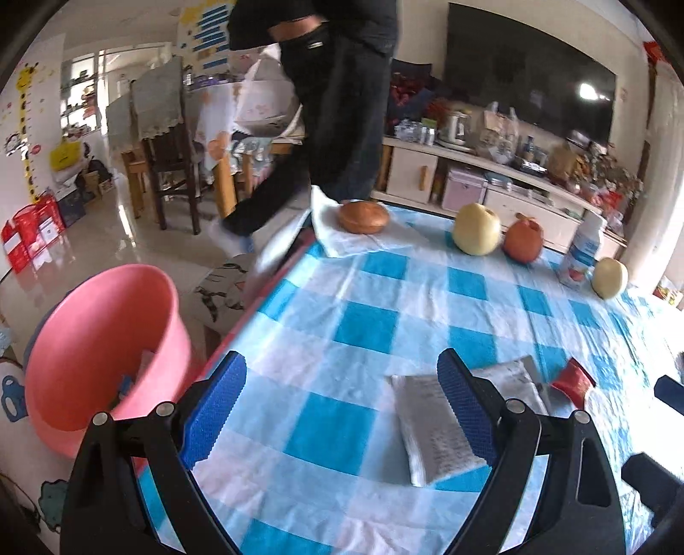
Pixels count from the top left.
From where this photo was taken, how far away is point (337, 290), in centimetres? Round it.
29 cm.
How far do you reckon point (458, 94) is from point (381, 213), in centimetres? Round it.
139 cm.
Out of point (297, 458) and point (381, 213), which one is the farther away?
Point (381, 213).
Figure out the depth difference between point (458, 94) and the closer point (357, 288)
Report lengths in centimetres. Round it.
84 cm.
Let me know the depth of point (436, 124). Report lengths in centimetres. Round it.
123 cm.
Depth of point (143, 409) from the viewer, in centimetres? Round it.
13 cm.
Next, the distance between point (436, 124) and point (143, 409). Report lengths in centimetres. Round it.
162 cm.
